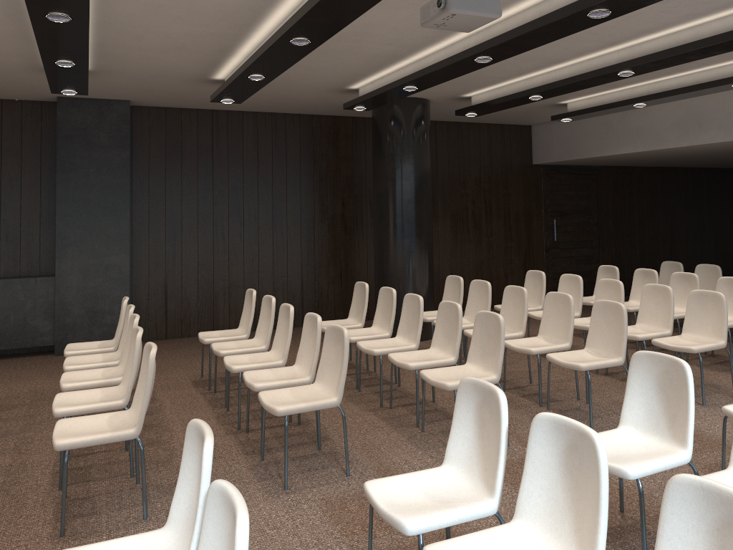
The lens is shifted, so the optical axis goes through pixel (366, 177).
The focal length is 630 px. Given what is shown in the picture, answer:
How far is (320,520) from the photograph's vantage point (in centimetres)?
341

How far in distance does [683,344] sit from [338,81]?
170 inches

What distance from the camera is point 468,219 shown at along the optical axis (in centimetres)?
1050

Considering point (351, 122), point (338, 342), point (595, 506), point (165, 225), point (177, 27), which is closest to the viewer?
point (595, 506)

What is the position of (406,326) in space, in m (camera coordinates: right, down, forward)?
(0.38, 1.40, 5.89)

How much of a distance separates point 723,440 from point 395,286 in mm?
4638

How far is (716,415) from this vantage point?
16.4 ft

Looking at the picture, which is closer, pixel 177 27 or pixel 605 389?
pixel 177 27

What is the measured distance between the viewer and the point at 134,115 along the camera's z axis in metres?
8.44

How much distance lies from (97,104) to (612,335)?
645 centimetres

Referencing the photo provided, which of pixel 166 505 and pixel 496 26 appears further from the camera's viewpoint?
pixel 496 26

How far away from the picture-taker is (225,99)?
6882 mm

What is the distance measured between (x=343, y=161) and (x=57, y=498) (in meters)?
6.48

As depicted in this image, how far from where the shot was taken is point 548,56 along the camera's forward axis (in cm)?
615

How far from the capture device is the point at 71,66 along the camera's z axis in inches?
207

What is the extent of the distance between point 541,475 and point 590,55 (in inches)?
183

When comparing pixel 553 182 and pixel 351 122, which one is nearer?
pixel 351 122

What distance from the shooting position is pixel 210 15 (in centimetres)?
469

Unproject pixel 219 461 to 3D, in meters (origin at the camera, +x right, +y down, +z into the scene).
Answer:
(-1.00, 1.92, 4.24)

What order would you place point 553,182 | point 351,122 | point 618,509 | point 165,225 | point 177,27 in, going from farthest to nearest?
point 553,182 > point 351,122 > point 165,225 > point 177,27 > point 618,509

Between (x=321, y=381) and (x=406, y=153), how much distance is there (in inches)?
167

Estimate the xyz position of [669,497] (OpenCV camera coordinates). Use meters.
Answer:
(0.89, 0.94, 1.84)

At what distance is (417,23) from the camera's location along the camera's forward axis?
499 cm
